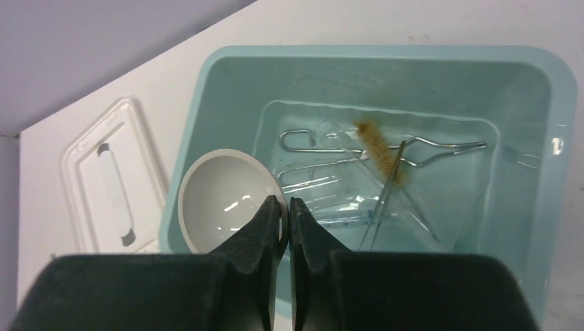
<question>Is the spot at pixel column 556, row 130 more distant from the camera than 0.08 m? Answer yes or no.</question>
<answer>Yes.</answer>
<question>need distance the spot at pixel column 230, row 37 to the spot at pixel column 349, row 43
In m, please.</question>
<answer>0.198 m.</answer>
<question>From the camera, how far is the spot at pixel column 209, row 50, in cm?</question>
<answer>49.0 cm.</answer>
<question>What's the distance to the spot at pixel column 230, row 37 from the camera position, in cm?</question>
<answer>47.7 cm.</answer>
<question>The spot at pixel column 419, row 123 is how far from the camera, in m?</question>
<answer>0.321 m.</answer>
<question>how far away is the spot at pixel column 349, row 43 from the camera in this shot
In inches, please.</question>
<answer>15.5 in.</answer>
